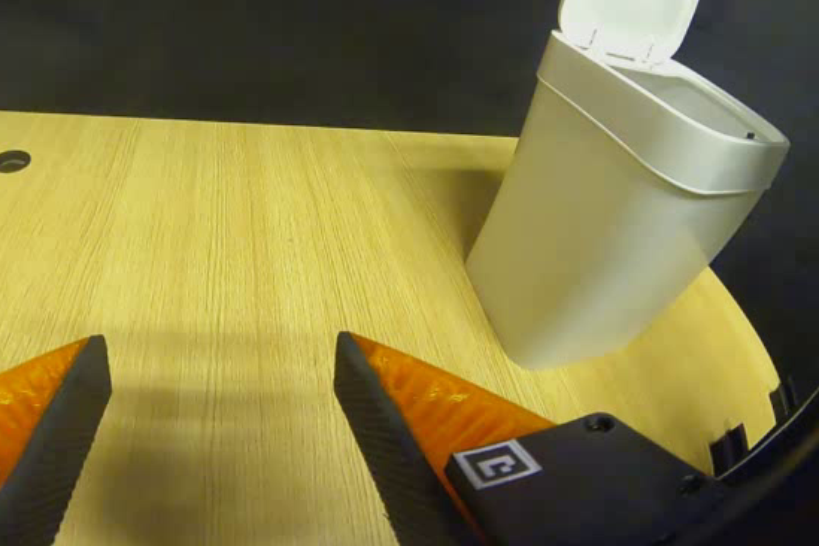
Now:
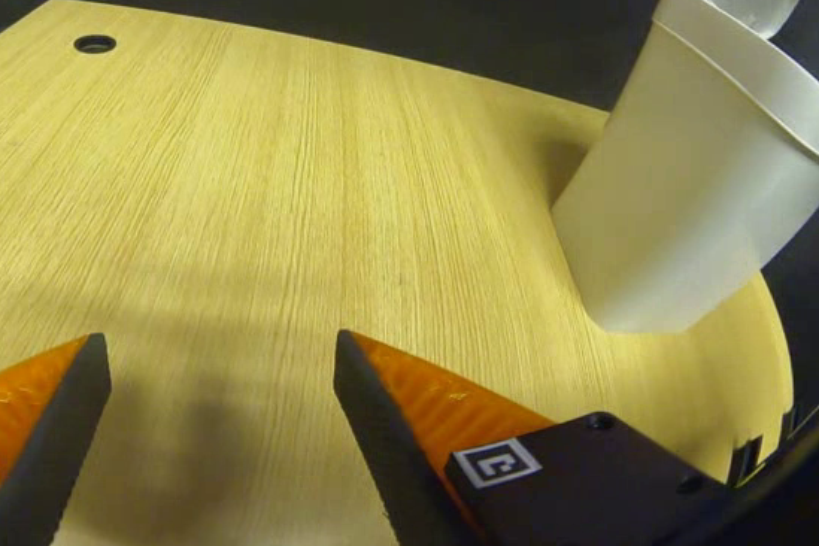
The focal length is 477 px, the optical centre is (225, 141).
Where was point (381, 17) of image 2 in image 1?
[278, 91]
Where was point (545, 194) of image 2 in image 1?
[458, 247]
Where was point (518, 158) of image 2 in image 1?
[429, 215]
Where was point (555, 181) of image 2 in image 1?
[467, 231]
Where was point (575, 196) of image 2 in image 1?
[485, 248]
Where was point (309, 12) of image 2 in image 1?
[208, 97]
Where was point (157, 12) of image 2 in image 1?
[66, 115]
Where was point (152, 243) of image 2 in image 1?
hidden
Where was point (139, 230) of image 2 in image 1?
hidden
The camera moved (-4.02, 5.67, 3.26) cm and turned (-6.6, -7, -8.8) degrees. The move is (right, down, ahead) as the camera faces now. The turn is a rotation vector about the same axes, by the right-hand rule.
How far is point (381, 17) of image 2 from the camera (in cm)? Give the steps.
Same point in image 1: (278, 91)
Lens distortion: too large to triangulate
Estimated depth ≈ 60.5 cm
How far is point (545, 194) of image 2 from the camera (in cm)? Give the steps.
Same point in image 1: (458, 247)
Lens distortion: too large to triangulate
Estimated depth ≈ 39.9 cm
